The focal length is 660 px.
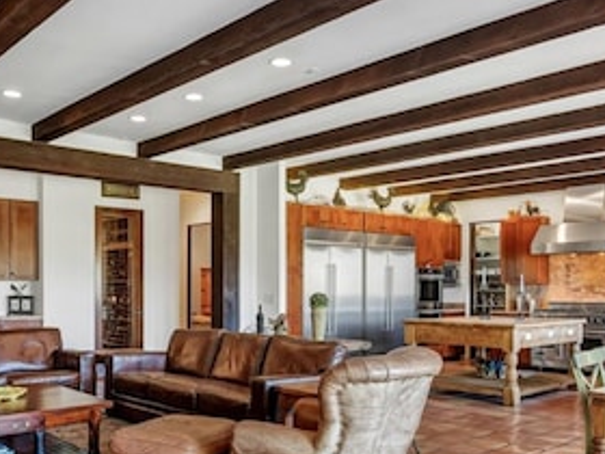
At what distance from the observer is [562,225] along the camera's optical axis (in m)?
9.29

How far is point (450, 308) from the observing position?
35.6 feet

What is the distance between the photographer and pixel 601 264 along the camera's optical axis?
30.9 feet

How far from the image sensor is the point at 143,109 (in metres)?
6.10

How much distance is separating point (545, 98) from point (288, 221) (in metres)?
4.00

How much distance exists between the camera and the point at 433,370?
317 centimetres

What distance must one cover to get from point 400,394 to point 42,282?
5.80 m

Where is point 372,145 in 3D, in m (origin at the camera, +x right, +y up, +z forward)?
(0.80, 0.90, 7.69)

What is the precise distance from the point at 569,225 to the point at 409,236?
2229mm

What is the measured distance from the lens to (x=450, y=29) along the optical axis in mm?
4218

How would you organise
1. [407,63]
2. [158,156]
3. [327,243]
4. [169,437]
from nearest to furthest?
[169,437] → [407,63] → [158,156] → [327,243]

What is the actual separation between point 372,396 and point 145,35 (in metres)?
2.78

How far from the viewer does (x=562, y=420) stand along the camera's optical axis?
18.8 feet

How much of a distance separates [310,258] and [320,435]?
18.7ft

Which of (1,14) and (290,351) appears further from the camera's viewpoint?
(290,351)

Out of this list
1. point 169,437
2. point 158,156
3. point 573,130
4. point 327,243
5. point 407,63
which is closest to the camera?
point 169,437

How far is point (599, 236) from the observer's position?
882 centimetres

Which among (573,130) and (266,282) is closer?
(573,130)

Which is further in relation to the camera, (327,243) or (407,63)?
(327,243)

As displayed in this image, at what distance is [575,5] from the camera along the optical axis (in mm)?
3696

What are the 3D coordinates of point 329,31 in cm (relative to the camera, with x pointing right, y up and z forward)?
(17, 122, 431)

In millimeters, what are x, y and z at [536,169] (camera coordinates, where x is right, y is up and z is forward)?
(2976, 694, 8554)

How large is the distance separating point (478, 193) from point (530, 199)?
81cm
